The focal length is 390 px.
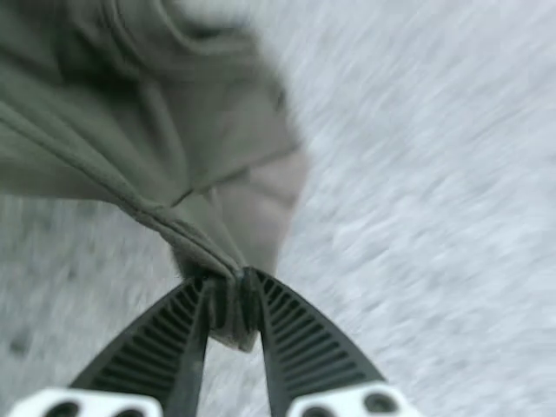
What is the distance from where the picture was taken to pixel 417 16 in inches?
10.29

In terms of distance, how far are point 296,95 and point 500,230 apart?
0.502ft

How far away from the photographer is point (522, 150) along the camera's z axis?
0.845 feet

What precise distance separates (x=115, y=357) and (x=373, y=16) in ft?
0.83

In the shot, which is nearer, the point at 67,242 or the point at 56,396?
the point at 56,396

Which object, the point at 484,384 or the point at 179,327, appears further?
the point at 484,384

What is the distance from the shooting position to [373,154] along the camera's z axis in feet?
0.80

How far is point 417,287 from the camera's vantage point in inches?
9.30

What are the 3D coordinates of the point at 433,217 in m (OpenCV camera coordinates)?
(0.099, 0.008, 0.243)

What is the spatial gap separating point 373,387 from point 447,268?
0.19 m

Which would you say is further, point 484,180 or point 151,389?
point 484,180

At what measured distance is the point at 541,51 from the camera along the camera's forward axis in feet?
0.88

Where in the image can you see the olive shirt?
(166,140)

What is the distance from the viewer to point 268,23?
0.813ft

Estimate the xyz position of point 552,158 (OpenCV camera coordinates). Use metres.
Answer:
(0.184, -0.030, 0.259)

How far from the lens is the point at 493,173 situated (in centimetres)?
25.2

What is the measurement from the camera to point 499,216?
24.9cm

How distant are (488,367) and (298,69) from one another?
213 millimetres
